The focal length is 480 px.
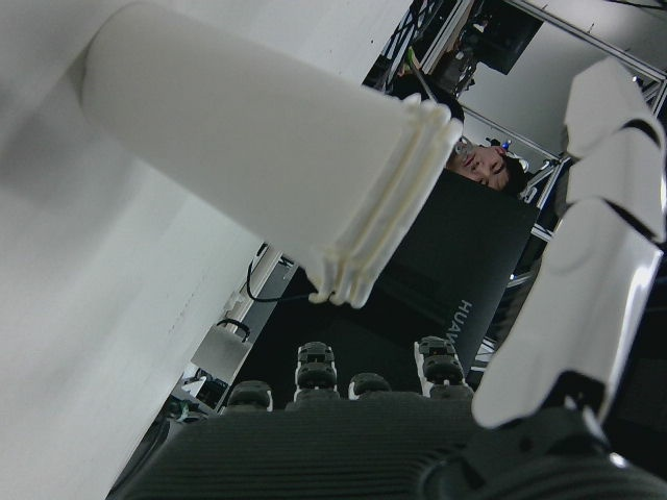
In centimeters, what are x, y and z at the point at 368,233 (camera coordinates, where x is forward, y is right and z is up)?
(14.3, 1.0, 0.6)

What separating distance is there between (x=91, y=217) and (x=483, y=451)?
19.4 cm

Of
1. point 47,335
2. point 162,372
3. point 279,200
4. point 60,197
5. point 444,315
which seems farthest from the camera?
point 444,315

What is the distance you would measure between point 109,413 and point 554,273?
0.387 metres

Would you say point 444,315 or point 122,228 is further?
point 444,315

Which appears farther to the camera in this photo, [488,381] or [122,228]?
[122,228]

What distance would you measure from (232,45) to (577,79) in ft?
0.338

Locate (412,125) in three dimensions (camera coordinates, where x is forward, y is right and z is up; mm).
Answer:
(139, 22, 37)

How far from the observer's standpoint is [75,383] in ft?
0.953

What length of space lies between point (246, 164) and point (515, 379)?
10.3 cm

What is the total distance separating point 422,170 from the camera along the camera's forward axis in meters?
0.141

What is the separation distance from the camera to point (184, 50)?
0.155 metres

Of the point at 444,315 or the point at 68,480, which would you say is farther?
the point at 444,315

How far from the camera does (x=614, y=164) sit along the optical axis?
0.085 meters

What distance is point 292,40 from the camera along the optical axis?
32.1cm

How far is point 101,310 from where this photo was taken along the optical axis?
27.2 cm

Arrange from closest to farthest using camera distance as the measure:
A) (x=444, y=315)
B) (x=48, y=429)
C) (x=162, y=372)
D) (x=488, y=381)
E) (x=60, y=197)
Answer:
(x=488, y=381) → (x=60, y=197) → (x=48, y=429) → (x=162, y=372) → (x=444, y=315)

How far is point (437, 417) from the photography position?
96 millimetres

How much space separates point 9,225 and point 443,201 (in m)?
0.724

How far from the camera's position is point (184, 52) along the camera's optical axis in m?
0.154

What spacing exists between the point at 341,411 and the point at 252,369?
68.6cm

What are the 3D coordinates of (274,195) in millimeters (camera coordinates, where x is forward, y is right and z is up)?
(150, -19, 18)

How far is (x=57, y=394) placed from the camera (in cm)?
27.6
